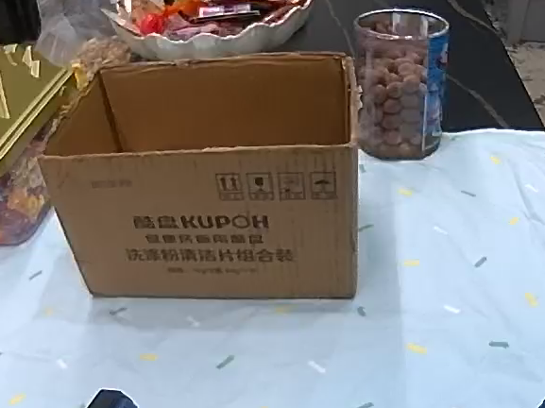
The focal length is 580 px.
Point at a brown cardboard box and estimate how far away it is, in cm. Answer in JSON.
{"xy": [205, 177], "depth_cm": 39.1}
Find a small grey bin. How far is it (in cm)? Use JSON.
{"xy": [536, 15], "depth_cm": 173.3}
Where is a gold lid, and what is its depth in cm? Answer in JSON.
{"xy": [0, 92], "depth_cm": 50.7}
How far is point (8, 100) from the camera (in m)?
0.518
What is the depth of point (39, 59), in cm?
57.7
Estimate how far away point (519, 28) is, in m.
1.777
